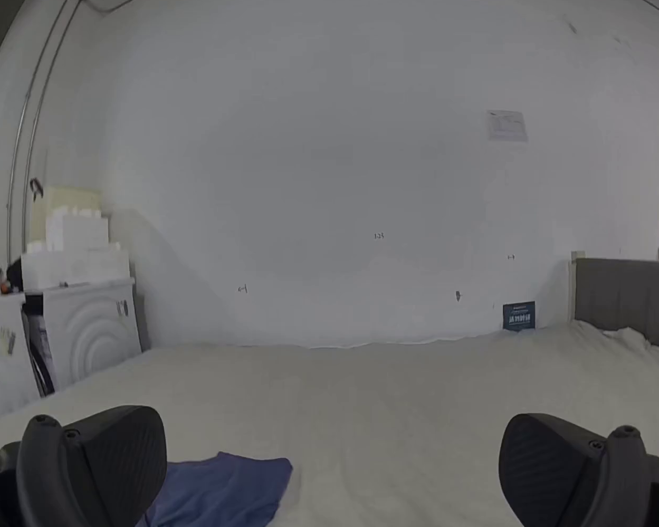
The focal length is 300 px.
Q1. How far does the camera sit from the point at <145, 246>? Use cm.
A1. 142.7 centimeters.

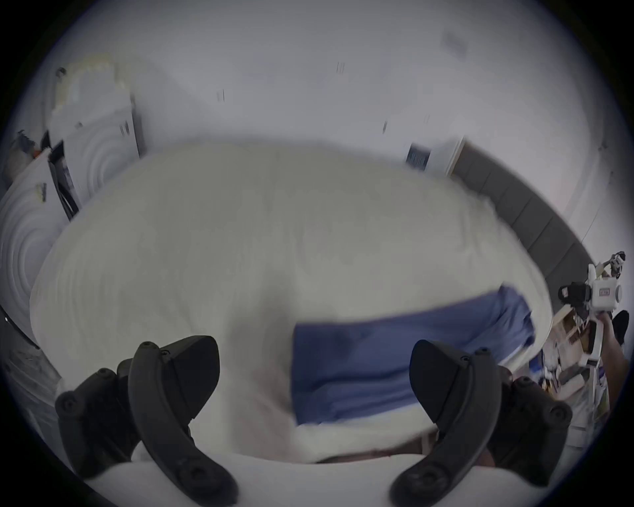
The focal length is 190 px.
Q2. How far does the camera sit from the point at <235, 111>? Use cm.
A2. 79.7 centimeters.

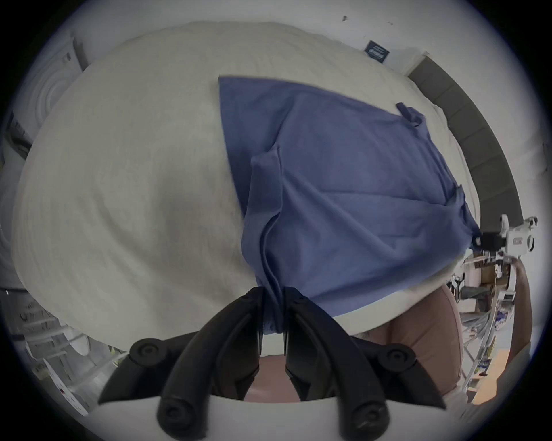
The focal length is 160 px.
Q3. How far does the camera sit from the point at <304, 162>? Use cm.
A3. 16.5 centimeters.

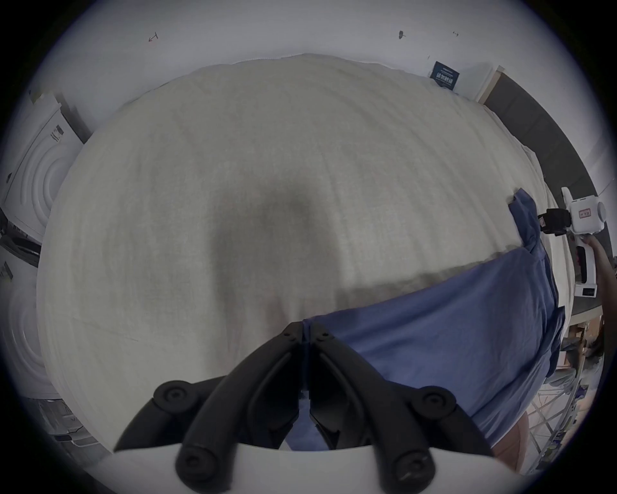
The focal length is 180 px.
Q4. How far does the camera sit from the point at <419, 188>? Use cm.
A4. 19.0 centimeters.

